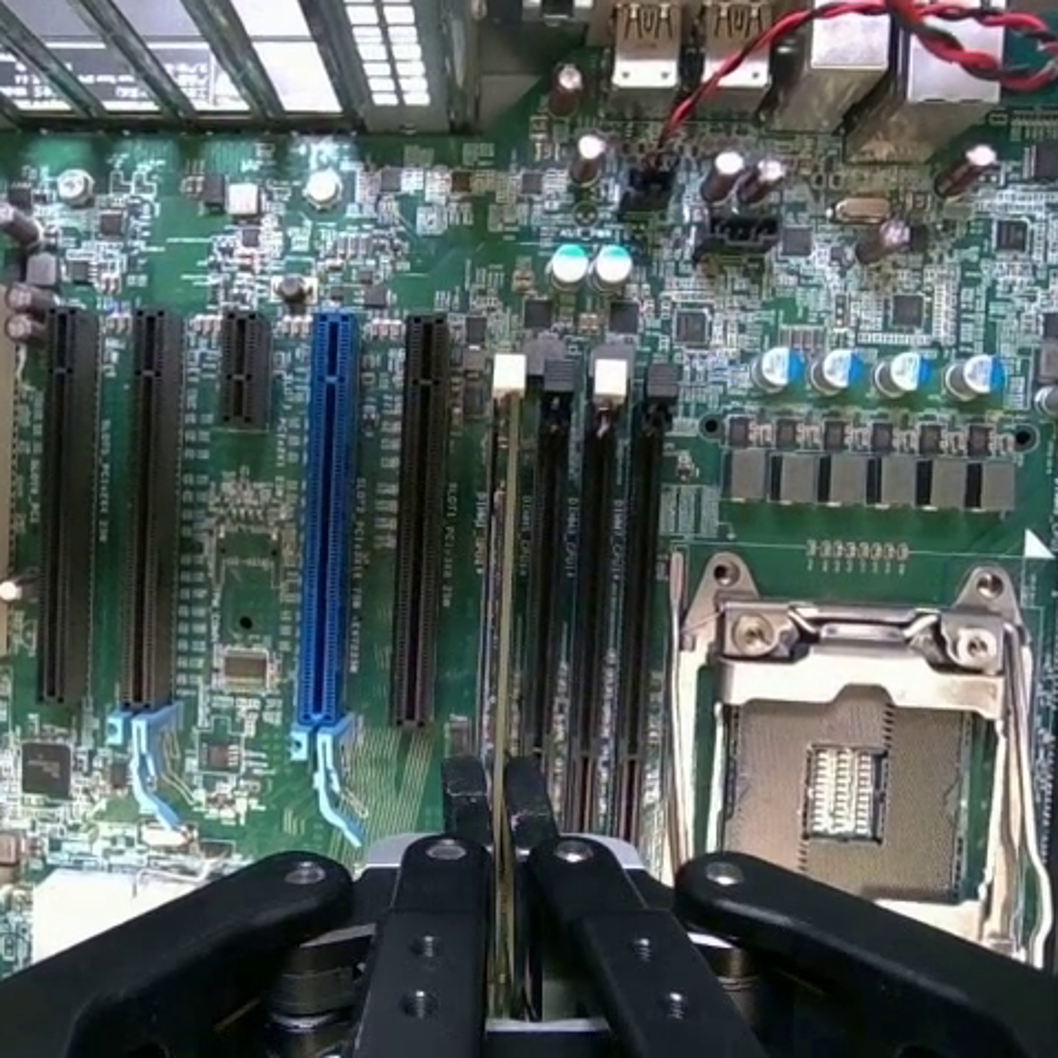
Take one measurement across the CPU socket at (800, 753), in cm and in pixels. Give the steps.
Real size ~ 7.6 cm
Edge pixels: (670, 747), (1029, 765)
Apparent size = sqrt((1029 - 670)**2 + (765 - 747)**2) = 359 px
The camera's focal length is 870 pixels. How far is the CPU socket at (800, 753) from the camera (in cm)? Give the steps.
Depth = focal length * real size / apparent size = 870 * 7.6 / 359 = 18.4 cm
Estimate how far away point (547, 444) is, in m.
0.19
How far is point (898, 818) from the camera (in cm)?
18.8
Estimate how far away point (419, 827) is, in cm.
19.9
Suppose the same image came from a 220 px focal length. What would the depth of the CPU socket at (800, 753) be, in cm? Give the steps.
Depth = focal length * real size / apparent size = 220 * 7.6 / 359 = 4.7 cm
